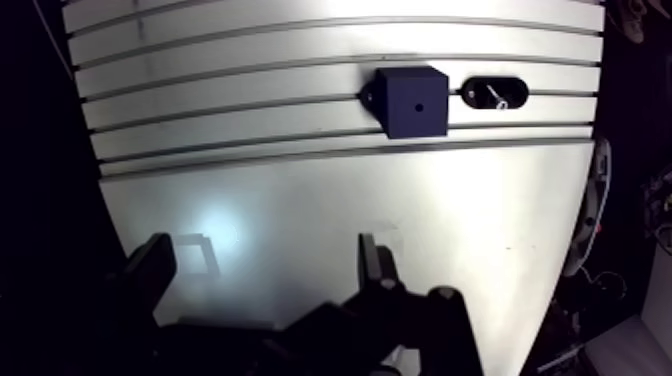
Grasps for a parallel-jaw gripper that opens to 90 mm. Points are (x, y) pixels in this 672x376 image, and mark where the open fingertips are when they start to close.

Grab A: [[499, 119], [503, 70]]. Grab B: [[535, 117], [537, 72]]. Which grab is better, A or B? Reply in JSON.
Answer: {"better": "A", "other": "misses"}

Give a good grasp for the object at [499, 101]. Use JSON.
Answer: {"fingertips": [[501, 77], [502, 117]]}

